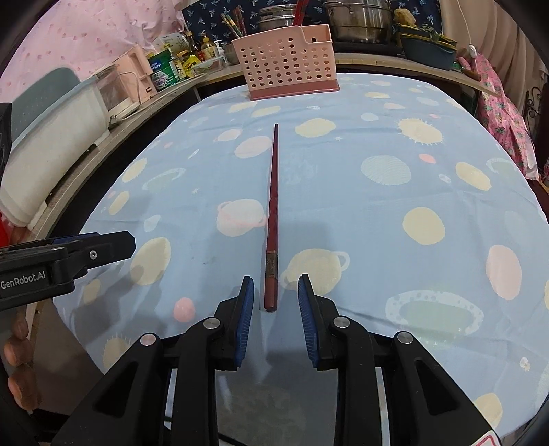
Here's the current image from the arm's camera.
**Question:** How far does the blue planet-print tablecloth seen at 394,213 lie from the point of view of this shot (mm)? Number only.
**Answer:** 144

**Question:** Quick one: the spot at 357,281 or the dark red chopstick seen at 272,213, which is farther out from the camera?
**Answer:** dark red chopstick seen at 272,213

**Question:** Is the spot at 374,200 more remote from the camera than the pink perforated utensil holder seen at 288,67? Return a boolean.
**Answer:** false

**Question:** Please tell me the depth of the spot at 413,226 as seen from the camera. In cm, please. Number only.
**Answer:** 13.3

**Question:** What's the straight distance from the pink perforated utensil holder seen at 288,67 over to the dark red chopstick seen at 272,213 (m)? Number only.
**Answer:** 0.334

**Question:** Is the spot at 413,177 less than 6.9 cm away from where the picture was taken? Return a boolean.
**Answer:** false

